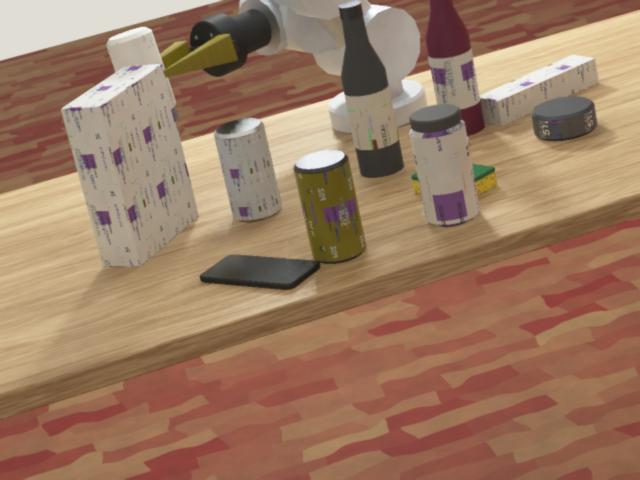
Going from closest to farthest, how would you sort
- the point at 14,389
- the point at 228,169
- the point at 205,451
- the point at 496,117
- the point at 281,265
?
the point at 14,389 → the point at 281,265 → the point at 228,169 → the point at 496,117 → the point at 205,451

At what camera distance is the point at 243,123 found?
7.204 feet

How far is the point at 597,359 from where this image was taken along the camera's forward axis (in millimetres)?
3278

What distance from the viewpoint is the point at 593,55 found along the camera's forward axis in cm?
257.9

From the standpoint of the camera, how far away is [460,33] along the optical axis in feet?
7.567

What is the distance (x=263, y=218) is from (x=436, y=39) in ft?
1.149

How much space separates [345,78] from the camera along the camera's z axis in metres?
2.230

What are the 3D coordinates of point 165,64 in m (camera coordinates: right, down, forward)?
(-0.210, -0.238, 2.321)

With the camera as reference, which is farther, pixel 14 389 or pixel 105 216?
pixel 105 216

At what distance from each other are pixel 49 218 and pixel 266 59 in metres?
3.447

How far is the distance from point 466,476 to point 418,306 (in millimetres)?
749

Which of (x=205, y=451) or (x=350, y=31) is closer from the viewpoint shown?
(x=350, y=31)

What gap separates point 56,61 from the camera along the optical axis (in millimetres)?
6339

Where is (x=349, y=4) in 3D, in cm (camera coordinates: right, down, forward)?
(3.8, -30.5, 221.0)

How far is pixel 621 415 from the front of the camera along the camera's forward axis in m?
3.060

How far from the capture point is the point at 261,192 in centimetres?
219.1

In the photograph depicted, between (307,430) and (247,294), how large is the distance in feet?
4.244
